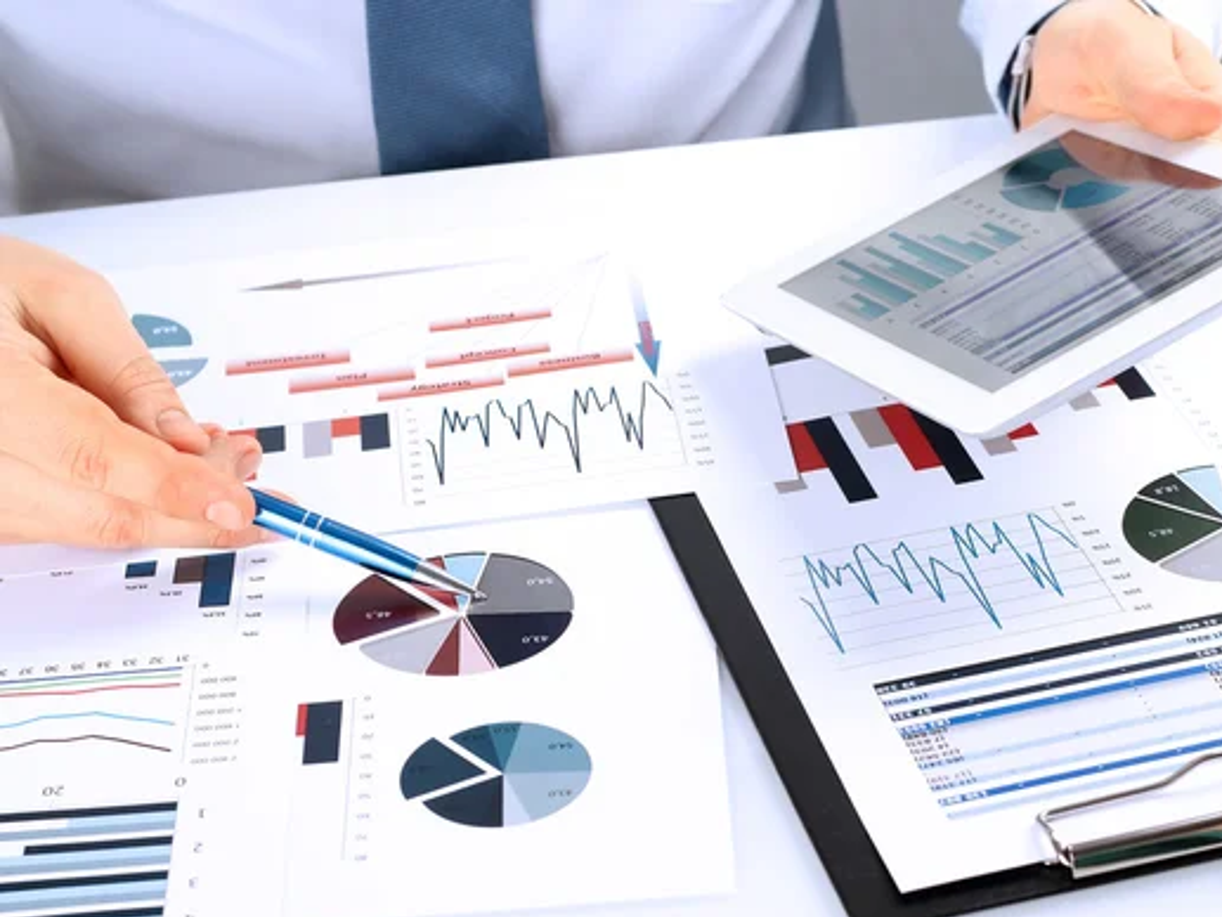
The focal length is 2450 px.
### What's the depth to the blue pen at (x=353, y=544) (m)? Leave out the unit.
0.882

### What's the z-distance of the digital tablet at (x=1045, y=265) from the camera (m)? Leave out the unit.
0.922

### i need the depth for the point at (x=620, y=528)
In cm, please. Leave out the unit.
91.1

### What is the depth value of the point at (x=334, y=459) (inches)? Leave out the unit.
37.5

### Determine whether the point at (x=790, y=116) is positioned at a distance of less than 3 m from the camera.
yep

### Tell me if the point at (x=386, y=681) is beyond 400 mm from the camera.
yep

